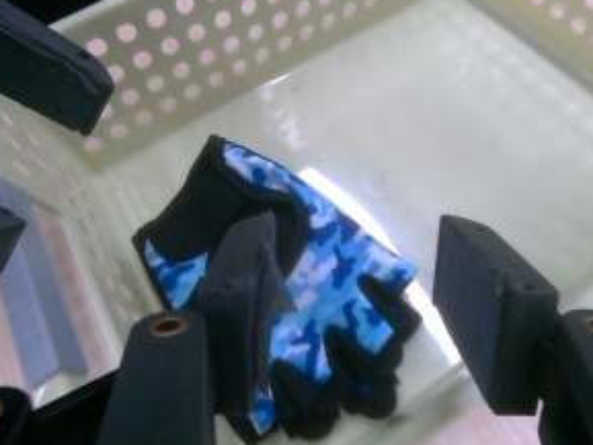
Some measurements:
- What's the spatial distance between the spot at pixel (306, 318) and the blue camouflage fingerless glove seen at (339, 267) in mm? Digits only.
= 25
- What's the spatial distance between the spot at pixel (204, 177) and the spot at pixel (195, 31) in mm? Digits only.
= 80
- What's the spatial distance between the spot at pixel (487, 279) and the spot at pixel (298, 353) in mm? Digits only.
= 115
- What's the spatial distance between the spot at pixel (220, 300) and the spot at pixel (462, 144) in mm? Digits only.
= 199
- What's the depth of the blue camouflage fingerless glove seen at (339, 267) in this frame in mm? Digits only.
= 187
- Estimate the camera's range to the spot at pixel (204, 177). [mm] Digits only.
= 203
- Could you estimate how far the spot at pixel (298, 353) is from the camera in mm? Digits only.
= 179
